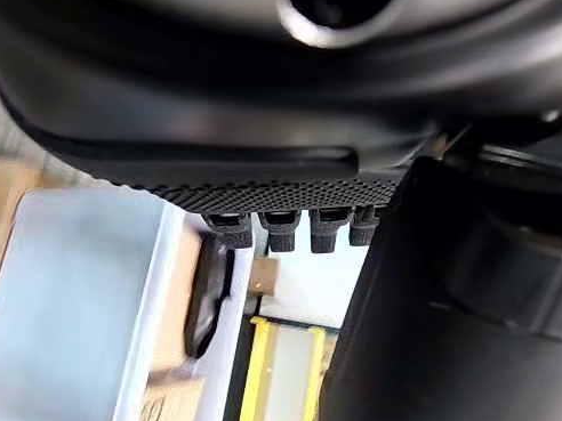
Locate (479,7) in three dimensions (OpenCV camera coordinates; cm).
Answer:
(2.3, -2.3, 4.1)

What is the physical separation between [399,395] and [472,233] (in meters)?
0.031

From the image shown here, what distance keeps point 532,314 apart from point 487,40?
0.119 ft

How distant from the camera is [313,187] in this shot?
0.266ft

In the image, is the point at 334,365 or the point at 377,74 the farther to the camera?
the point at 334,365

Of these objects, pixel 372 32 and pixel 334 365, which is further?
pixel 334 365

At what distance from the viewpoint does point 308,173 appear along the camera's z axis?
2.64 inches

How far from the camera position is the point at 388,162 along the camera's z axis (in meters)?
0.064

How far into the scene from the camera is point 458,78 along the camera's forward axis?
46mm

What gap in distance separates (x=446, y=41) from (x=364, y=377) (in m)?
0.055

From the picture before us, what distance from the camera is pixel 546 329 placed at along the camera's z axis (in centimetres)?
4.6

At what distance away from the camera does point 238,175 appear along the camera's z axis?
0.071 m

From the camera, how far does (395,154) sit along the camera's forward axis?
61mm

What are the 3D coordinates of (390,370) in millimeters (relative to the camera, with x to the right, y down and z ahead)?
(19, 28, 58)

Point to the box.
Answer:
[65, 328]

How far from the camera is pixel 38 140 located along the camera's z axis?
0.217ft

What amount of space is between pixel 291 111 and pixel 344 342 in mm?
46
